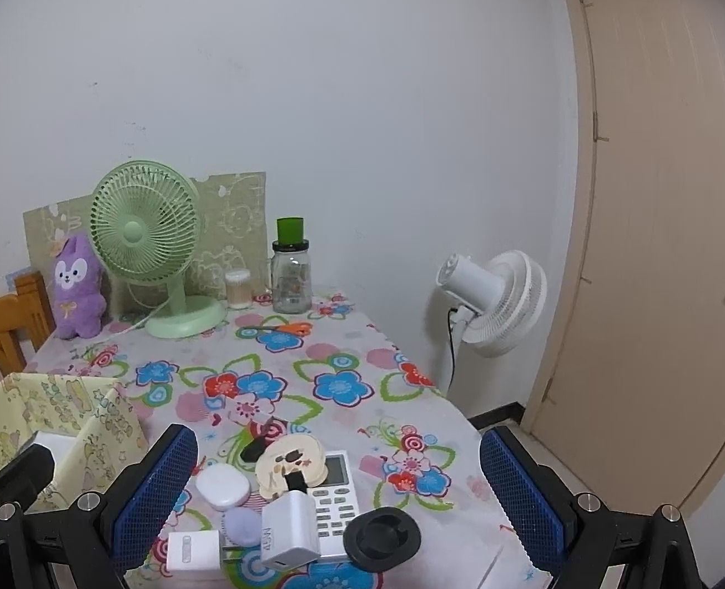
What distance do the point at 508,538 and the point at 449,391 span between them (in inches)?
37.72

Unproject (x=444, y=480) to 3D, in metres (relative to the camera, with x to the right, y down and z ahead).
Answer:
(0.087, 0.186, 0.304)

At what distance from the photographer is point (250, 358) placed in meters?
0.507

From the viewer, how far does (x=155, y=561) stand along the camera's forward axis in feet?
0.593

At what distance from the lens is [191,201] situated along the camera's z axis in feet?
1.533

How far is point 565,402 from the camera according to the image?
1143 millimetres

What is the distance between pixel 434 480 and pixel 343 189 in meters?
0.650

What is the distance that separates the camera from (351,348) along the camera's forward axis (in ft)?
1.822

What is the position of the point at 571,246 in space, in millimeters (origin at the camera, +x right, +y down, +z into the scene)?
(764, -192, 1079)

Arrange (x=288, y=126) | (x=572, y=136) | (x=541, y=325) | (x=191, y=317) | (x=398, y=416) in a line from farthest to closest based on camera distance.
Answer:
(x=541, y=325)
(x=572, y=136)
(x=288, y=126)
(x=191, y=317)
(x=398, y=416)

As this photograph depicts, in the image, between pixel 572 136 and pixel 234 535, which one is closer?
pixel 234 535

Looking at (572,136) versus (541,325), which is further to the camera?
(541,325)

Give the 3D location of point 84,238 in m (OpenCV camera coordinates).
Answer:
(-0.581, -0.138, 0.543)

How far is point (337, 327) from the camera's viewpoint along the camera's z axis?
625 millimetres

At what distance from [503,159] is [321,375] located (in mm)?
834

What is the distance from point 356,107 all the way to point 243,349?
1.918 feet

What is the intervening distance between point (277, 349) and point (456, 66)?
33.18 inches

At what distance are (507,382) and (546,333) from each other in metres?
0.262

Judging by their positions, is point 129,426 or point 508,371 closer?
point 129,426

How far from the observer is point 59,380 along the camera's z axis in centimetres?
25.6

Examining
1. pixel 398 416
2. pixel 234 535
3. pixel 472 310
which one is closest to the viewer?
pixel 234 535

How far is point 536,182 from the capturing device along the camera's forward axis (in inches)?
38.80

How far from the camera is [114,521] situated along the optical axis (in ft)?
0.160
